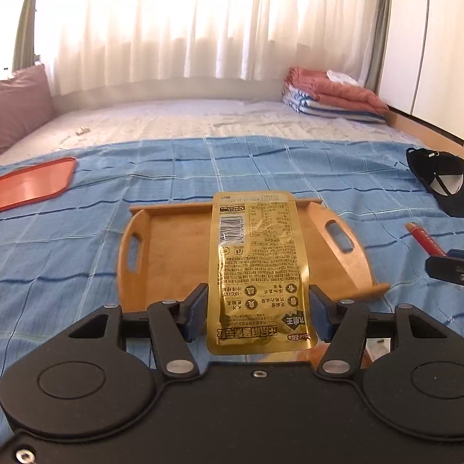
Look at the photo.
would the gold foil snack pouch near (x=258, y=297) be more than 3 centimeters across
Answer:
Yep.
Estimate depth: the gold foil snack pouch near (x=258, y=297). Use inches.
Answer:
5.7
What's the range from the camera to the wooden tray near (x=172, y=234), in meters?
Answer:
0.424
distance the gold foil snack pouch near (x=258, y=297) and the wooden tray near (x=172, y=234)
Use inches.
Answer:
12.4
